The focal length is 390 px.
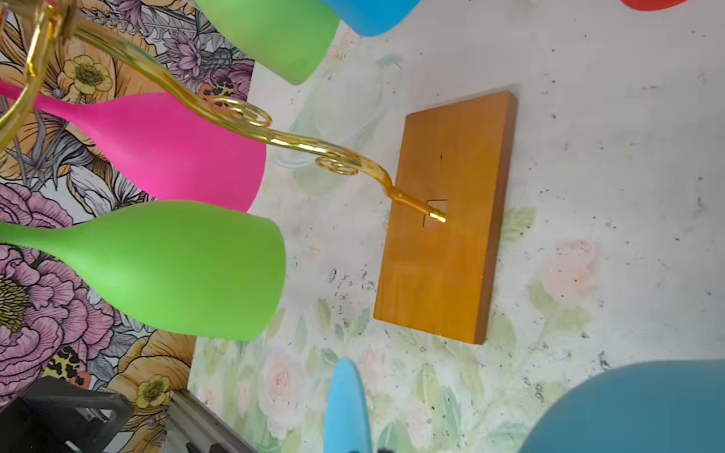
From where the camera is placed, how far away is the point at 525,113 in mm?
357

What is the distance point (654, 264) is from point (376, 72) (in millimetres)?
387

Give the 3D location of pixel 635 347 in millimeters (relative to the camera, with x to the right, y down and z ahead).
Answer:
(186, 78, 257)

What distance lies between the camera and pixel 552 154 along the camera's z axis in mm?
330

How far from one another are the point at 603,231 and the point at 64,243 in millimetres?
344

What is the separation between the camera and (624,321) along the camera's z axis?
266 mm

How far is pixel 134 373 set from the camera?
0.73 meters

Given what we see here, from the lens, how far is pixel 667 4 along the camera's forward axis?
0.967 feet

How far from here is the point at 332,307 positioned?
48.6cm

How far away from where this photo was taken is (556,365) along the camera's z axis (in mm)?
290

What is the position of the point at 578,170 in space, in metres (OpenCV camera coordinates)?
(0.173, -0.041, 0.312)

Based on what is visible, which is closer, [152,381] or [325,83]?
[325,83]

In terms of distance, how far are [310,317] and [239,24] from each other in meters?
0.34

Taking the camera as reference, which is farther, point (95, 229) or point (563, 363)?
point (563, 363)

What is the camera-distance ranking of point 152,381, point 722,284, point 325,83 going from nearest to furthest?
point 722,284
point 325,83
point 152,381

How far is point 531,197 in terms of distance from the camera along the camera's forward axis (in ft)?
1.10

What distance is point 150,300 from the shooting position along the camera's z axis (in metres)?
0.21

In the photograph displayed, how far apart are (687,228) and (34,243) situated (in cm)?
38.2

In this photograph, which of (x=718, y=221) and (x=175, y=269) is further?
(x=718, y=221)

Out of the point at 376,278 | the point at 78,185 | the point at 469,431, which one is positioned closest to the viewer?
the point at 469,431

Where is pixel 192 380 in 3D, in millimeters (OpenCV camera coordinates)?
(-313, 269, 716)

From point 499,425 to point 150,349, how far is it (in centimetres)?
67.8

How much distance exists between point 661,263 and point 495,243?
119 mm
